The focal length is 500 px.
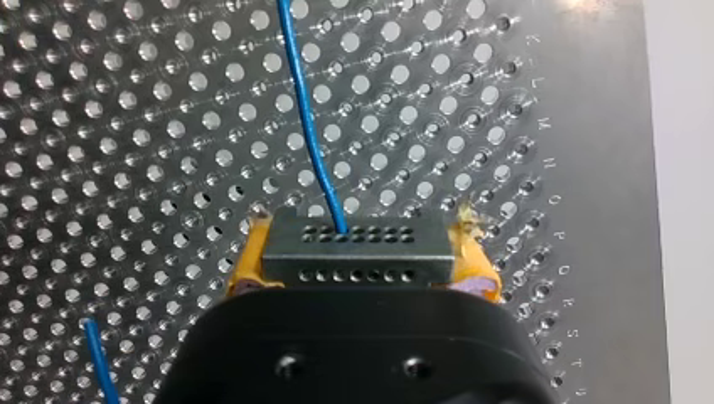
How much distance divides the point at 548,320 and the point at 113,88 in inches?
10.47

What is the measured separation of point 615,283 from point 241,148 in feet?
0.698

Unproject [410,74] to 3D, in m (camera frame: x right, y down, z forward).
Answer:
(0.027, -0.065, 0.247)

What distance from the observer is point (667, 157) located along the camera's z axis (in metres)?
0.254

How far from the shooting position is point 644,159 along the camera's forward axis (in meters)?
0.250

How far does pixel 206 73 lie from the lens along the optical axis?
0.842ft

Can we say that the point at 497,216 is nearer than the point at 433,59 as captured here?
No

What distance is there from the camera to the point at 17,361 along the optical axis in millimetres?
331

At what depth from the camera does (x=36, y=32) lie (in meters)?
0.258

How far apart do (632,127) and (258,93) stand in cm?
18.5

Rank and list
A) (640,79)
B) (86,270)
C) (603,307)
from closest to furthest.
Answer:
(640,79) < (603,307) < (86,270)

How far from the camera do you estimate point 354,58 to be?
0.247 m

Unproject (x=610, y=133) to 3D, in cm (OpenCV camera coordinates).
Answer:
(12.5, -3.6, 24.8)

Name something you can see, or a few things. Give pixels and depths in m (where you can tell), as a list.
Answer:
- grey connector [359, 244]
- blue cable [309, 127]
- perforated bench [127, 101]: 0.267 m

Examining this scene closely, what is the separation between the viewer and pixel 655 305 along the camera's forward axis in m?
0.274

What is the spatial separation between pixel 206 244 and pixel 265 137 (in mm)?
73

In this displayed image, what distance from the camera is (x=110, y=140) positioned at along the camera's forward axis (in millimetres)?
275

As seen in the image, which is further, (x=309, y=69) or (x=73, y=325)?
(x=73, y=325)
